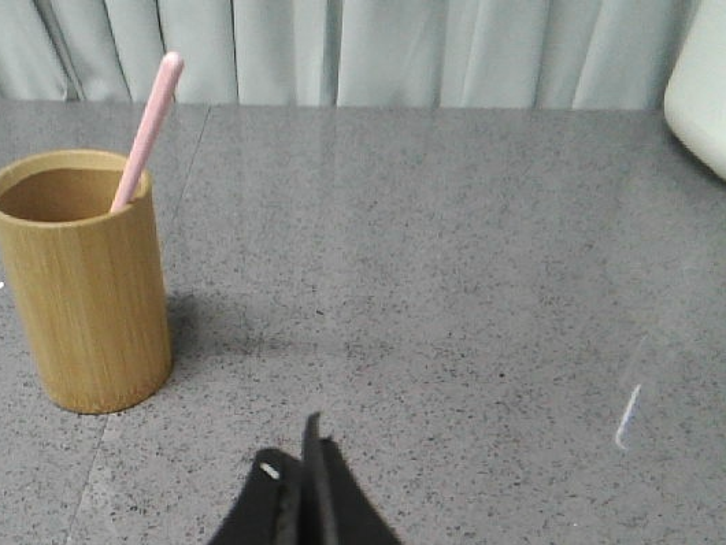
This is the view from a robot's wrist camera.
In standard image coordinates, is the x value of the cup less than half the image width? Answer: yes
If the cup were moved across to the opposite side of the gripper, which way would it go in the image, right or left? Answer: right
